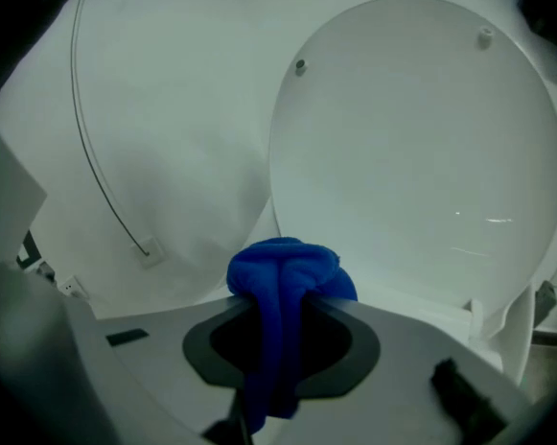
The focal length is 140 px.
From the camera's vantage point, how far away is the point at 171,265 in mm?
457

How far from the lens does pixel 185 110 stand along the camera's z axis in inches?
15.01

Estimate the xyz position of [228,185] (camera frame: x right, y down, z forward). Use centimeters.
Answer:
(-20.8, -15.3, 57.5)

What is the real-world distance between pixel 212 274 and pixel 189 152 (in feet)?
1.625

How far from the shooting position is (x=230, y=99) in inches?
18.78

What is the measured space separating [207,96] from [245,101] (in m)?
0.179

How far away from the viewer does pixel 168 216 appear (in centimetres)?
43.3

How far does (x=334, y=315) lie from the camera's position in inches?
2.70

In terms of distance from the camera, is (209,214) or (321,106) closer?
(321,106)

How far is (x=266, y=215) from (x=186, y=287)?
0.512 meters

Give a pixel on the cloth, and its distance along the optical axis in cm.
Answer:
(286, 272), 9.3 cm

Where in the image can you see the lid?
[426, 147]

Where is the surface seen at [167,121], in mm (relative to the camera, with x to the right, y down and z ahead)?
(-374, -334, 354)

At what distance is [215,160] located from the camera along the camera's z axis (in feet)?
1.682

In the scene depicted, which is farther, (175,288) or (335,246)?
(175,288)

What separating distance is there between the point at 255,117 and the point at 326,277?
73.2 centimetres

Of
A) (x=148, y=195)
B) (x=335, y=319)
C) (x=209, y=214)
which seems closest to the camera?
(x=335, y=319)

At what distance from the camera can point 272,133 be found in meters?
0.204

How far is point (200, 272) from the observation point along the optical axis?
21.47 inches
